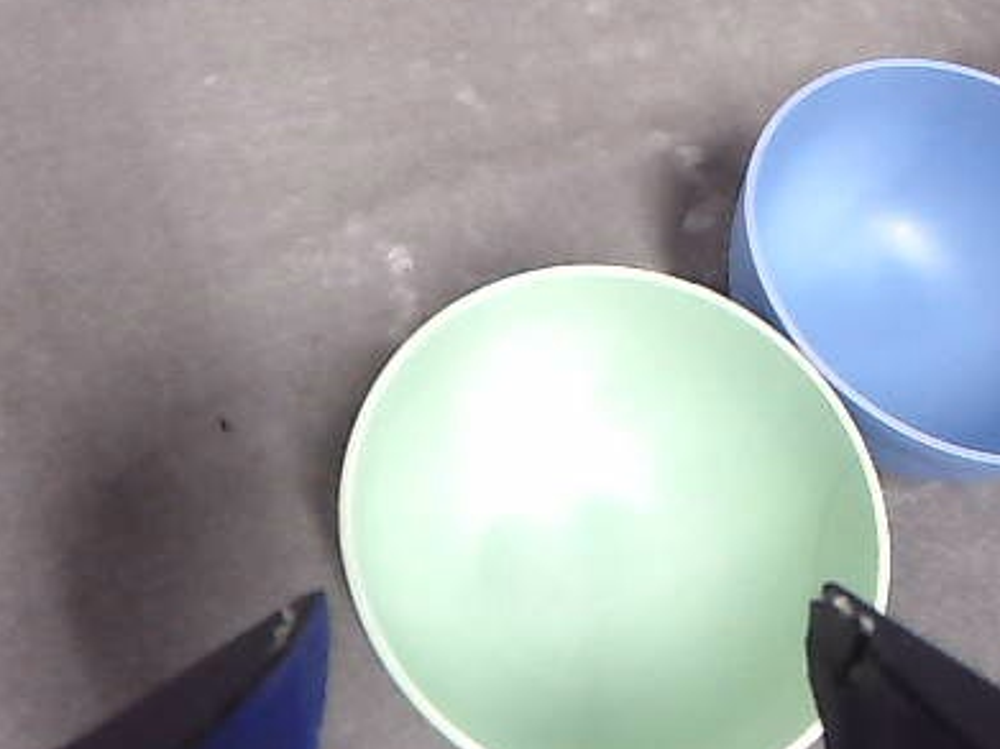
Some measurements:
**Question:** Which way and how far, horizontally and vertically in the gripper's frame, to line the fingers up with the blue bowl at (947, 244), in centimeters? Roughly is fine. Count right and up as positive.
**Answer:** +14, -3

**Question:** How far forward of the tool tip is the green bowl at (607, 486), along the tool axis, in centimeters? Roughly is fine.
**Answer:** 23

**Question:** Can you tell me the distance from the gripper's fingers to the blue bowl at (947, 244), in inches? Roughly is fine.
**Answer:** 14

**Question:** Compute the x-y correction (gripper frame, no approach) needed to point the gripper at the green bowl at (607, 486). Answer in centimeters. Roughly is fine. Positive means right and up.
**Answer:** +1, -9

